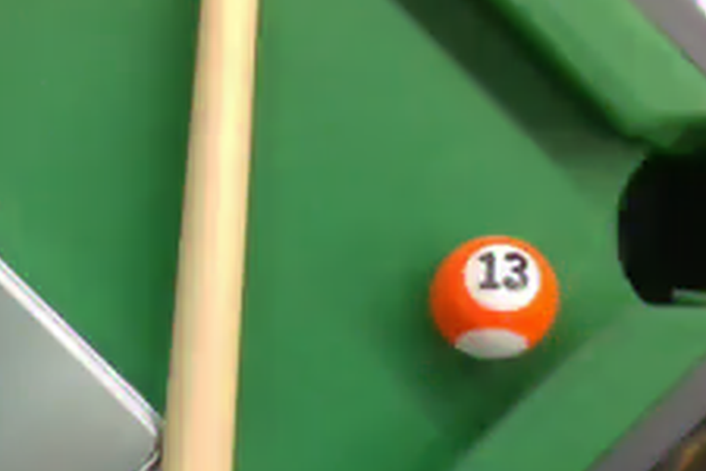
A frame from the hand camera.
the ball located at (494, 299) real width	2.5 centimeters
